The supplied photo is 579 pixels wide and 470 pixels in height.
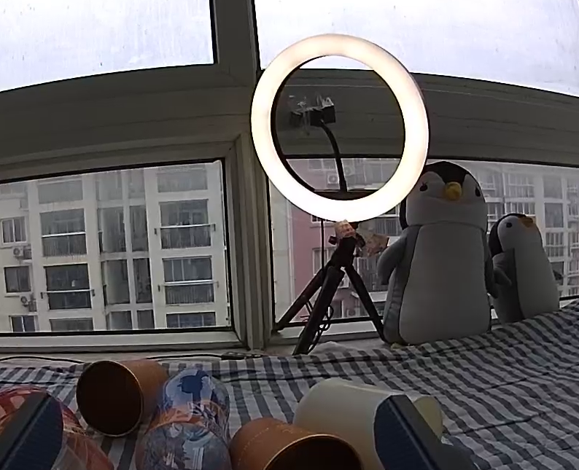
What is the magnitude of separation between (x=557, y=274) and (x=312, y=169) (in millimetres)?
600

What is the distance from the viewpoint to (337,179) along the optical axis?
65.9 centimetres

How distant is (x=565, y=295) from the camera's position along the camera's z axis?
85.3cm

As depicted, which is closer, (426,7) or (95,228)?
(95,228)

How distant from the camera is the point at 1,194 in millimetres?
678

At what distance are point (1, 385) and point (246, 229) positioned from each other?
423 millimetres

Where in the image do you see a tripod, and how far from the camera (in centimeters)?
(339, 127), 67.0 centimeters

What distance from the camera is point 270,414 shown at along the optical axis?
421mm

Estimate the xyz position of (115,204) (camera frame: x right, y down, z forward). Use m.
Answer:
(-0.289, -0.055, 0.715)

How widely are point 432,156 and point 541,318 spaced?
1.071 ft

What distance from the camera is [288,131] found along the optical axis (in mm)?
655

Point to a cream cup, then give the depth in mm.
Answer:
[343,415], 286 mm

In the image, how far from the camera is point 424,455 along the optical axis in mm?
83

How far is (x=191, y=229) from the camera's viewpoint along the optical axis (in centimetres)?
73.7

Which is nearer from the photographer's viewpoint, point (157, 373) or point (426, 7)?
point (157, 373)

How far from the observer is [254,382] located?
51.0 cm

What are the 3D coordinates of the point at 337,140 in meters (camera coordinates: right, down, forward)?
(0.074, -0.142, 0.669)

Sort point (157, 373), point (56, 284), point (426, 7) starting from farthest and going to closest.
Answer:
point (426, 7)
point (56, 284)
point (157, 373)

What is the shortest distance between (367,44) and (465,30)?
42.1 cm
